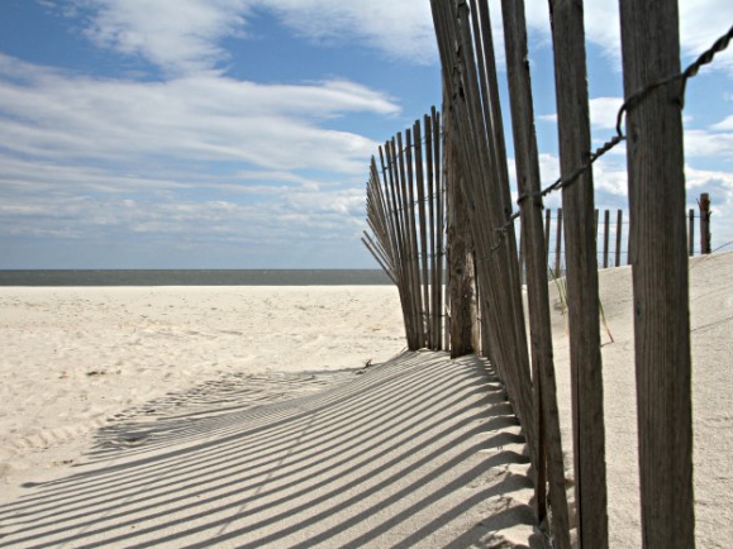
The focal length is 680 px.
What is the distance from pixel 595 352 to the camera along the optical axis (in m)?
1.18

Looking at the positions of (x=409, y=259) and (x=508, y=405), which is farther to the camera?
(x=409, y=259)

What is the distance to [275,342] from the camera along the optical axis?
28.6 feet

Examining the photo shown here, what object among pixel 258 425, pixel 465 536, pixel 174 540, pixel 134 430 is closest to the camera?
pixel 465 536

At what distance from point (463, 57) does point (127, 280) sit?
4060cm

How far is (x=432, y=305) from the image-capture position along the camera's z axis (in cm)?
457

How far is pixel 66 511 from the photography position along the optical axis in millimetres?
2644

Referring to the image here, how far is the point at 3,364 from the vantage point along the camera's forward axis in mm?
6628

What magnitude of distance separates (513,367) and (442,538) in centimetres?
55

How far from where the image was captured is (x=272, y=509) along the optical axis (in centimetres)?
221

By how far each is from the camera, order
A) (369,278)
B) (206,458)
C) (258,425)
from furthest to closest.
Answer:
(369,278), (258,425), (206,458)

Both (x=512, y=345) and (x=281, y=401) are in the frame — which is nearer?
(x=512, y=345)

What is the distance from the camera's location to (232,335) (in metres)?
9.35

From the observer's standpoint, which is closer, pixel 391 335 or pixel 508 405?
pixel 508 405

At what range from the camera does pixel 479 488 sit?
191cm

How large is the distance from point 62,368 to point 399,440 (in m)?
5.14

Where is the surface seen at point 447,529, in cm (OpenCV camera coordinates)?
(21, 66, 177)

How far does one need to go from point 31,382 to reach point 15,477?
266 cm

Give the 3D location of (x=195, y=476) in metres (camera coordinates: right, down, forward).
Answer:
(-0.70, 0.83, 2.79)

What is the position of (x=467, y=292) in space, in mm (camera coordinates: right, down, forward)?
(612, 111, 4093)

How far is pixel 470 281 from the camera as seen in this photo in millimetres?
4113

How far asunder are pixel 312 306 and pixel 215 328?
3.42m

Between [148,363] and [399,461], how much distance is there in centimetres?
528
